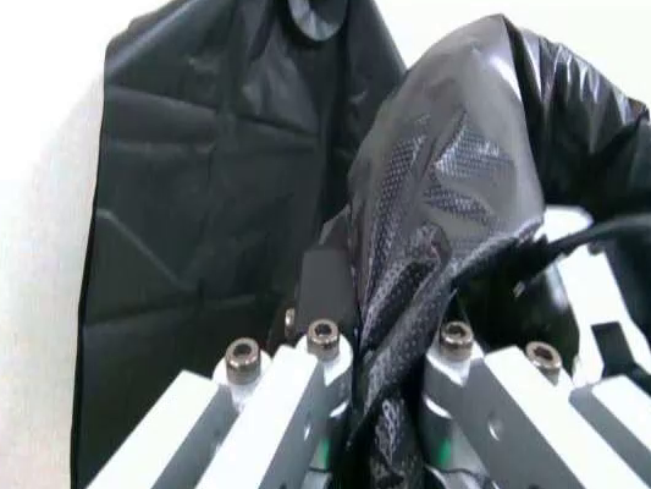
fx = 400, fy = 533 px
The z-distance from the camera to the surface at (335, 251) is 0.122 meters.
The distance of the surface at (335, 251) from the surface at (66, 338) is about 0.299 meters.
Seen from the camera, of the surface at (481, 399) and the surface at (66, 338) the further one is the surface at (66, 338).
In this photo, of the surface at (390, 259) and the surface at (194, 76), the one closer to the camera is the surface at (390, 259).
The scene depth at the surface at (452, 138) is 0.101 meters.
The distance between the lens and the surface at (203, 59) is 0.287 meters.
